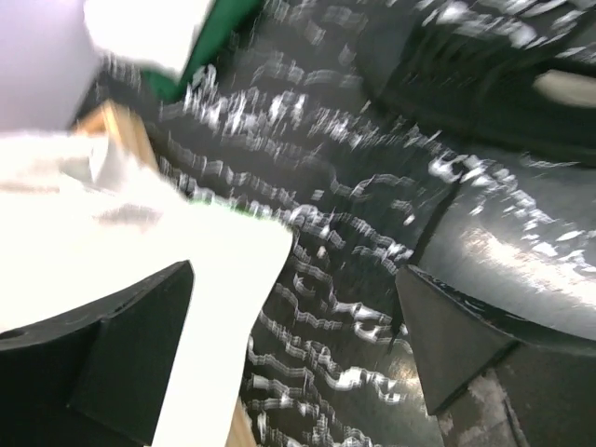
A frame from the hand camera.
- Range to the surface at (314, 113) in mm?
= 389
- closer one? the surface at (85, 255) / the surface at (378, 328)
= surface at (85, 255)
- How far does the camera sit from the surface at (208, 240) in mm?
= 368
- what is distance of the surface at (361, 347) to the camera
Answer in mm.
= 337
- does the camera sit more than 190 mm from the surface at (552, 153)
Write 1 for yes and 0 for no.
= 1
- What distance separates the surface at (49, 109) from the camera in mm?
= 531
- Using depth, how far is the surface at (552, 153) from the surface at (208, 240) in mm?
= 318
